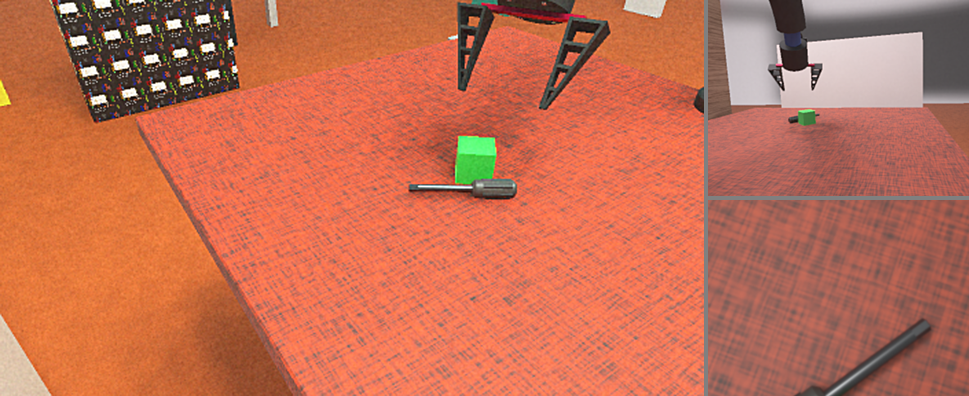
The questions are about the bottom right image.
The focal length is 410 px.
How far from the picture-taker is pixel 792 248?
9.59 inches

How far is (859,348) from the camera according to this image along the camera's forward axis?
0.230m

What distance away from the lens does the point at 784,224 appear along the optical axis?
24.7cm

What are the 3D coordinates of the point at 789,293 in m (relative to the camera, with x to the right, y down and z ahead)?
(-0.028, -0.002, 0.238)

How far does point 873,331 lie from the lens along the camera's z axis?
0.761ft

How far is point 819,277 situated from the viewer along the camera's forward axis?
0.239 metres

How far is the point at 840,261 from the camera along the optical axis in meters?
0.241

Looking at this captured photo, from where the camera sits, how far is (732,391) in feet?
0.743

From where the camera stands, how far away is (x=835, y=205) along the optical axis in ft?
0.815

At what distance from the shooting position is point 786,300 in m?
0.237
